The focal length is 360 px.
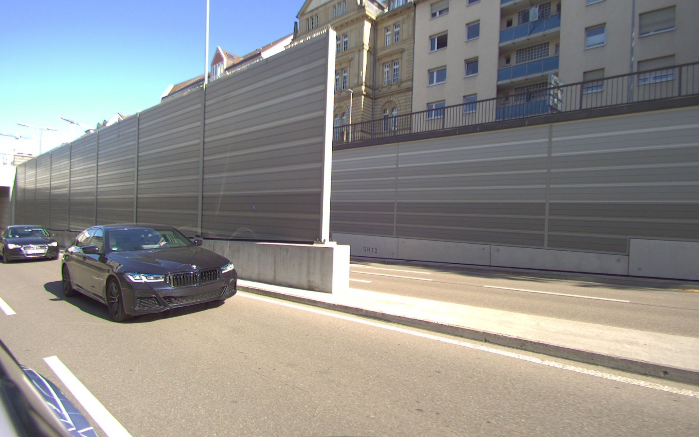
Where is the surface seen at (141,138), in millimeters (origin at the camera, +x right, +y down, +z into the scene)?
(-7416, -2803, 13300)

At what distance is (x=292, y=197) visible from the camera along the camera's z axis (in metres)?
7.64

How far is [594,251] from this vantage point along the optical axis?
36.7 feet

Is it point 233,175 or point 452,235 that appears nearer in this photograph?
point 233,175

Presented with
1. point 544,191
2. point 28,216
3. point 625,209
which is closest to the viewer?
point 625,209

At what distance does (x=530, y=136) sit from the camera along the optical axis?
12442 mm

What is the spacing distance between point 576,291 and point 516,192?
4783 millimetres

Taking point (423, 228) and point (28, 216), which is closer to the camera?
point (423, 228)

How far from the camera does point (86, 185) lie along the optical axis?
1788cm

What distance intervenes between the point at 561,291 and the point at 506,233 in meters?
4.44

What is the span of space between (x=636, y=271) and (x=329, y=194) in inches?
377

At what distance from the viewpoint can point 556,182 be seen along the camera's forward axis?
11.9 metres

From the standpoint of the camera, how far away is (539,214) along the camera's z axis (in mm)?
12188

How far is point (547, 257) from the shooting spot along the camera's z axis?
472 inches

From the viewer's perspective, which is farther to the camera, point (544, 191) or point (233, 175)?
point (544, 191)

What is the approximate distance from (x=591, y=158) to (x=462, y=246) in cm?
500

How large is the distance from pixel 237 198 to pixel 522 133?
982 centimetres

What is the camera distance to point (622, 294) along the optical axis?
27.4 feet

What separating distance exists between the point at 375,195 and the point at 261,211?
889cm

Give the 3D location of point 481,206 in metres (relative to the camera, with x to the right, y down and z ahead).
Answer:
(5.09, -0.38, 13.50)

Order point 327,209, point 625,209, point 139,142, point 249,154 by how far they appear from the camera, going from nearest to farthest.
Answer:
1. point 327,209
2. point 249,154
3. point 625,209
4. point 139,142

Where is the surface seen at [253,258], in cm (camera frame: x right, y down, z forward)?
(-206, 90, 822)

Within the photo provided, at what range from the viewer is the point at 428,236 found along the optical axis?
48.9 feet
